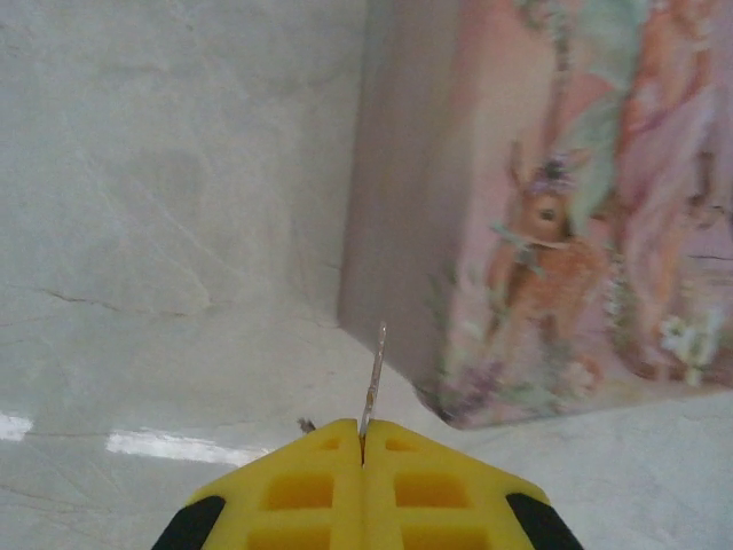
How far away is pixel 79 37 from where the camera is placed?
14.8cm

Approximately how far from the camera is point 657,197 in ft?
0.49

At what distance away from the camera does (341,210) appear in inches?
7.74

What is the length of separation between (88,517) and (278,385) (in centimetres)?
9.0

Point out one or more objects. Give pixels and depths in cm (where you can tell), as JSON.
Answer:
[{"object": "key", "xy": [372, 372]}, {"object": "pink pictured tin", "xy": [538, 229], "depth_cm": 13.0}]

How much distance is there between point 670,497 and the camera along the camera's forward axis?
350mm

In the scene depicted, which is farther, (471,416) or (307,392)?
(307,392)

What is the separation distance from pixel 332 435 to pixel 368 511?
24mm

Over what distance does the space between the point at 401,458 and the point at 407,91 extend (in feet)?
0.39

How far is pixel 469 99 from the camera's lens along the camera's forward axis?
11.7 cm

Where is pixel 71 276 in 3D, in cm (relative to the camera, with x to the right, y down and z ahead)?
(-10.4, 0.0, 16.0)

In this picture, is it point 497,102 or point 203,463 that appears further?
point 203,463

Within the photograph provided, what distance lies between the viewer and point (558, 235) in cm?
13.4

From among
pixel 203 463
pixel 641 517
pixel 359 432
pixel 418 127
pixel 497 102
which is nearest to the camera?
pixel 359 432

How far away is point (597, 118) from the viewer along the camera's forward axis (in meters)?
0.13

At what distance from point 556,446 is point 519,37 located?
9.97 inches

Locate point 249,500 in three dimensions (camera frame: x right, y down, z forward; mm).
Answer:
(-16, 32, 63)

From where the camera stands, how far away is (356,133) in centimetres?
19.3
